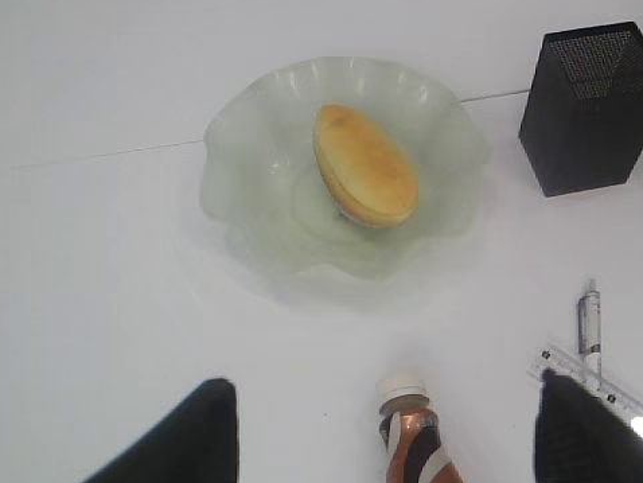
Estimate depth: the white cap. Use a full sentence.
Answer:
The camera is separated from the white cap by 0.420 meters.
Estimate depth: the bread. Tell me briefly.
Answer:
The camera is separated from the bread by 0.481 meters.
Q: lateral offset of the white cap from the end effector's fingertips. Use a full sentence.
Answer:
Compared with the fingertips, the white cap sits off to the side by 0.011 meters right.
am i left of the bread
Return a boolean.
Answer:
False
